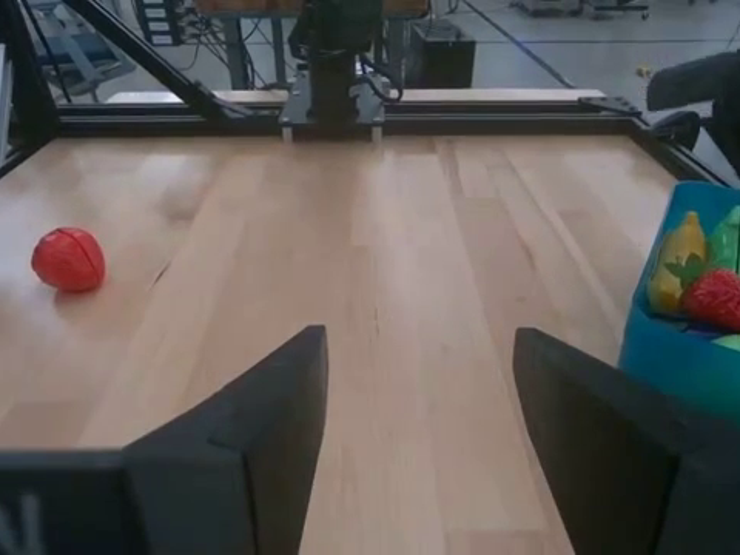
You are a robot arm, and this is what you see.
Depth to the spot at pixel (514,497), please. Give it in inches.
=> Approximately 9.4 in.
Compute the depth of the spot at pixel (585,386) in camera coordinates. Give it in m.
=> Approximately 0.078 m.
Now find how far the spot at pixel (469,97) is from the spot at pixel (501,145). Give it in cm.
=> Approximately 14.7 cm.
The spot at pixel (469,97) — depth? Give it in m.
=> Approximately 0.708 m.
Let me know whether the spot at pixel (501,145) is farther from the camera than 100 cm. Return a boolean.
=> False
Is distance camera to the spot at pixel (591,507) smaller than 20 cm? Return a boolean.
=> True
